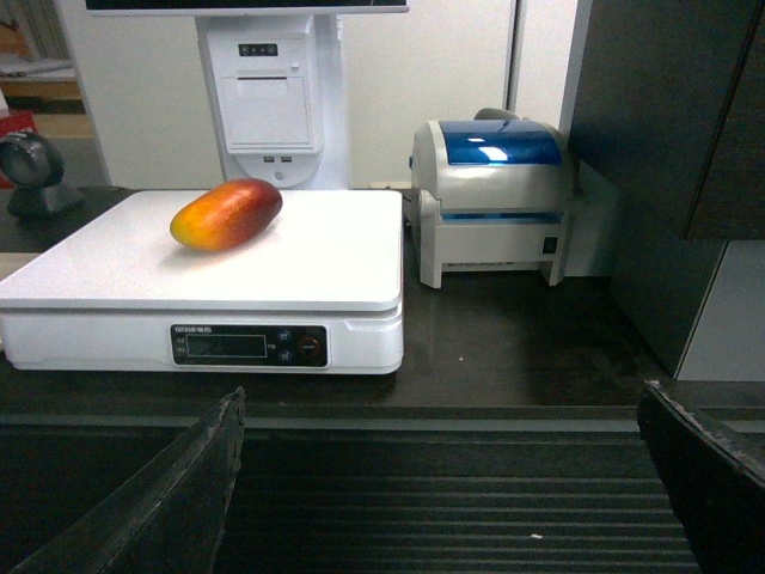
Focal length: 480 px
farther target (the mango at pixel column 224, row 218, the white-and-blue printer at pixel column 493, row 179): white-and-blue printer
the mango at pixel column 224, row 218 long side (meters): 0.113
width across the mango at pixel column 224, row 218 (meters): 0.059
